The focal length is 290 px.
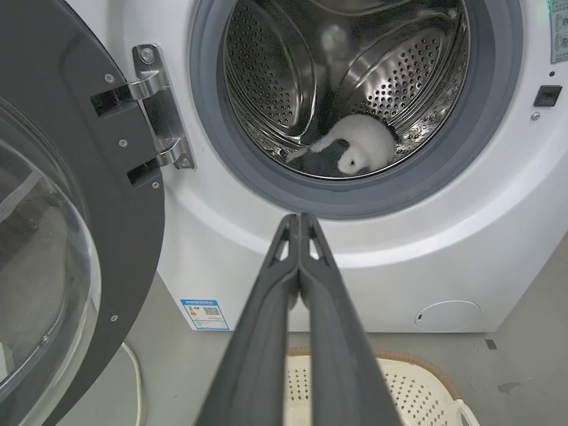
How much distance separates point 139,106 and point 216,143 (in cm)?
9.0

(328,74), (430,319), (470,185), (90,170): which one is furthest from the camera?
(328,74)

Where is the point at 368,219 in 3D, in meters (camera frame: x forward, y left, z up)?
(0.404, -0.120, -0.009)

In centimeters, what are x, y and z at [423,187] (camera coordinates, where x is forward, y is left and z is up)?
(35.5, -17.7, 3.3)

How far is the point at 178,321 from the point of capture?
0.666m

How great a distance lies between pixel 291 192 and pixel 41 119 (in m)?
0.263

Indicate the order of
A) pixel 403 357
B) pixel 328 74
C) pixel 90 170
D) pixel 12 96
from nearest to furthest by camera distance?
pixel 12 96 < pixel 90 170 < pixel 403 357 < pixel 328 74

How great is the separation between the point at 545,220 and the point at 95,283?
503 millimetres

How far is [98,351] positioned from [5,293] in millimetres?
110

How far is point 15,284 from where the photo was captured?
0.273 meters

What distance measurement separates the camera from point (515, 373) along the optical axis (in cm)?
49.7

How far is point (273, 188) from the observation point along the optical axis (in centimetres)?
38.6

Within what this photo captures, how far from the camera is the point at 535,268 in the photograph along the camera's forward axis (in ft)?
1.319

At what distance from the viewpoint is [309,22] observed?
573mm

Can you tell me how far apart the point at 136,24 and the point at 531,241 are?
543mm

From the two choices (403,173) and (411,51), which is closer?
(403,173)

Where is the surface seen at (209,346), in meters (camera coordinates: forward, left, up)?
(0.616, 0.156, -0.278)

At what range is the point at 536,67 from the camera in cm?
25.4

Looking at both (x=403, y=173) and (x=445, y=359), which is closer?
(x=403, y=173)

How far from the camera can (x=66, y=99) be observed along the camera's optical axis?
233 mm

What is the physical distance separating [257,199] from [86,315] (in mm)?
227

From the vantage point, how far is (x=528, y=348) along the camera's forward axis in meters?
0.522

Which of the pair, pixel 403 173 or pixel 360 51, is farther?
pixel 360 51
